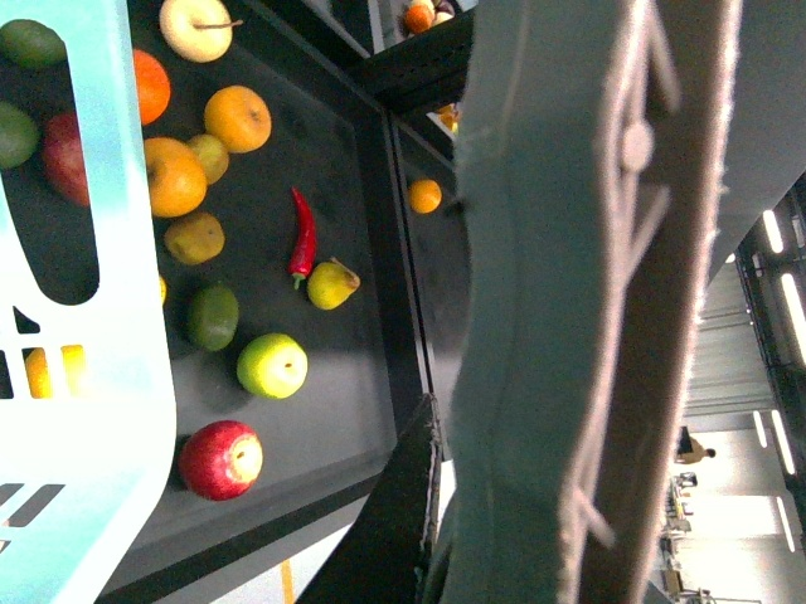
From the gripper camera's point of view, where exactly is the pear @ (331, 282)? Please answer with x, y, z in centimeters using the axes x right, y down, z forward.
(-10.1, -3.5, 72.7)

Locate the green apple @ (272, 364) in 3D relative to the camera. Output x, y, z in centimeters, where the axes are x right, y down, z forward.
(-14.7, 6.6, 57.2)

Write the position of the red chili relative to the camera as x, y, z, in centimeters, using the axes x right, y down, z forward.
(-14.5, -6.0, 71.9)

